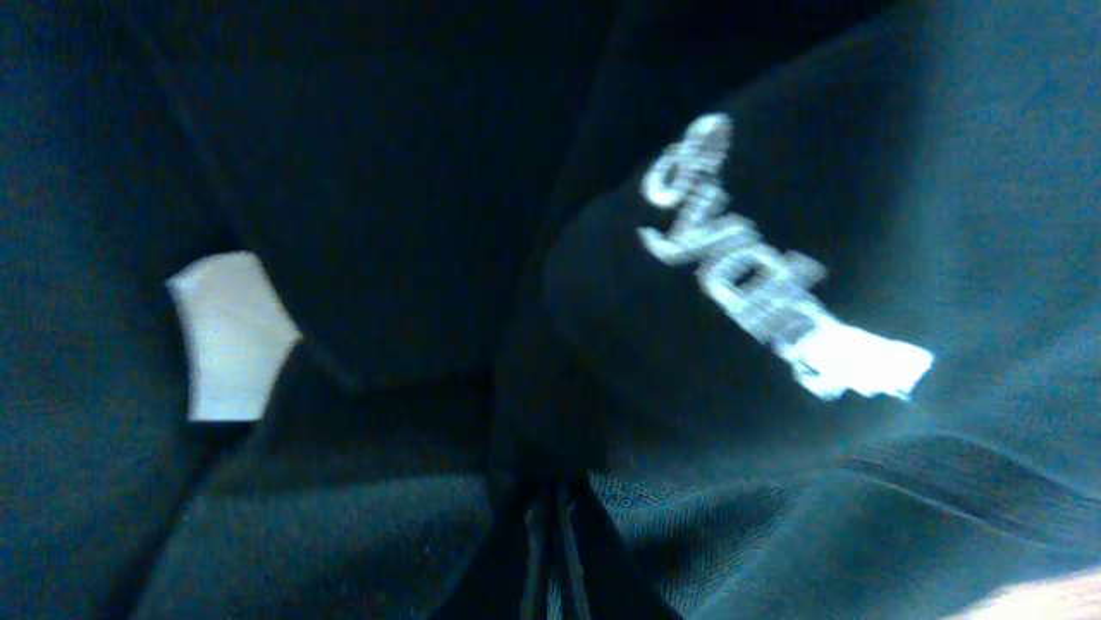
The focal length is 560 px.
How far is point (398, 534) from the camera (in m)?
0.096
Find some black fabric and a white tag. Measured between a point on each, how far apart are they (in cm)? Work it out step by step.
Black fabric: at (522, 317), depth ~ 9.2 cm
White tag: at (243, 336), depth ~ 8.4 cm
Difference across the image ~ 4.2 cm
Depth difference = 9.2 - 8.4 = 0.8 cm
Straight-line distance = sqrt(difference across the image**2 + depth difference**2) = sqrt(4.2**2 + 0.8**2) = 4.3 cm
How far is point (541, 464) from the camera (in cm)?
9.8
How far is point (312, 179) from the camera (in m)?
0.077
